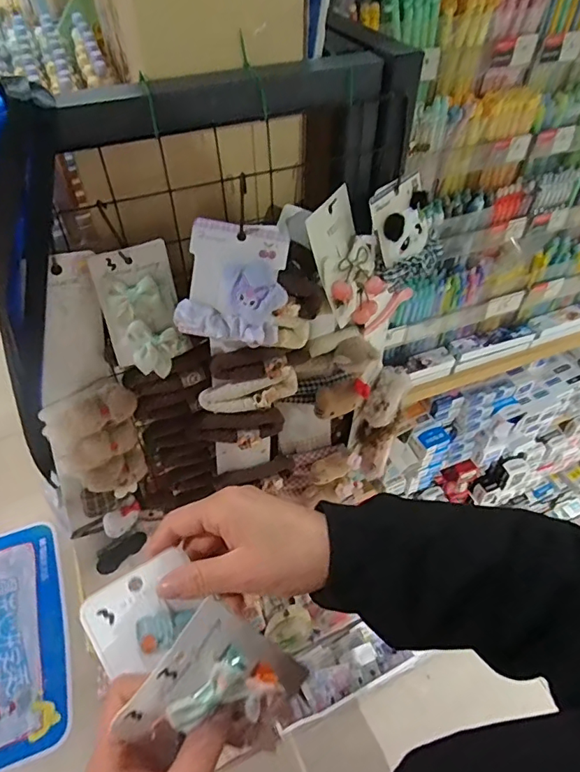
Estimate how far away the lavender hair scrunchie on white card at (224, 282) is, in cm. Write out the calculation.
Edge pixels: (231, 223), (231, 348)
Physical span ≈ 10.5 cm
Span in the image = 348 − 223 = 125 px
Focal length ≈ 510 px
Depth = focal length × physical span ÷ span in the image = 510 × 10.5 ÷ 125 = 42.8 cm
